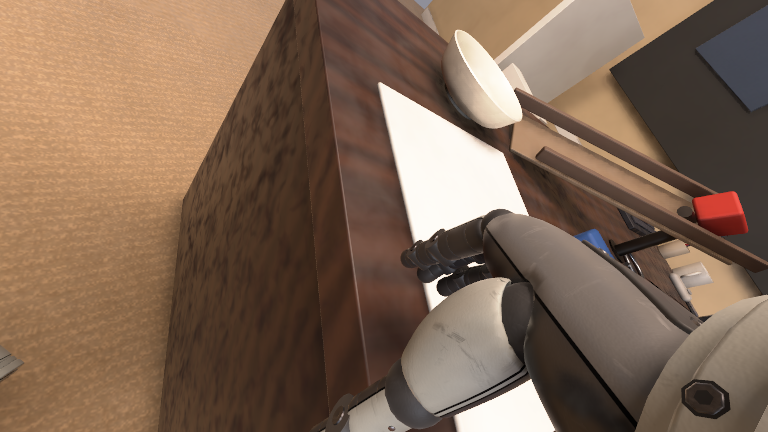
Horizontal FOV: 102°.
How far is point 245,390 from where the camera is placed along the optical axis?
349 millimetres

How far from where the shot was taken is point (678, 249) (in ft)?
4.120

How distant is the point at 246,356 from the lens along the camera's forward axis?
0.362 meters

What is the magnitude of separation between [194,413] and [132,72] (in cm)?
99.0

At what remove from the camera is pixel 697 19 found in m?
1.517

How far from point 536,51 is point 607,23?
12.01 inches

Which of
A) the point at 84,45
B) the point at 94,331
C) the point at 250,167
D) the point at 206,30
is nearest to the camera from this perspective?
the point at 250,167

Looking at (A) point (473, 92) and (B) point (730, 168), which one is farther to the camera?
(B) point (730, 168)

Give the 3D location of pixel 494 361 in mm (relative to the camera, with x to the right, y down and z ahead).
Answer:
(24, 32, 69)

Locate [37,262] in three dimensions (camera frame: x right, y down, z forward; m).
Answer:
(-0.711, 0.095, 0.643)

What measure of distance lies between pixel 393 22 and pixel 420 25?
97 mm

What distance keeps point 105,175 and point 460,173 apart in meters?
0.897

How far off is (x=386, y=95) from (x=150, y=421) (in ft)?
2.641

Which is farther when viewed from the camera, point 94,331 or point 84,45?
point 84,45

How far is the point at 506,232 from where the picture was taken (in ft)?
0.308

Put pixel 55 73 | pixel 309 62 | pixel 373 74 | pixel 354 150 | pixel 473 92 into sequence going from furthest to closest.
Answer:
pixel 55 73, pixel 473 92, pixel 373 74, pixel 309 62, pixel 354 150

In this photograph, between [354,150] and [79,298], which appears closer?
[354,150]

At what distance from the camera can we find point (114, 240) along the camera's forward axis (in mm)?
741

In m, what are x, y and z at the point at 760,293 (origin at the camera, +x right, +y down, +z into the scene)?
(1.535, 0.316, 1.278)

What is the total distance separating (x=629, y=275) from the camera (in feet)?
0.214

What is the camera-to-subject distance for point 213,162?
2.167 feet

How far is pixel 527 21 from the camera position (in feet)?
7.451

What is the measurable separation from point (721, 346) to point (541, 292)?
32 millimetres
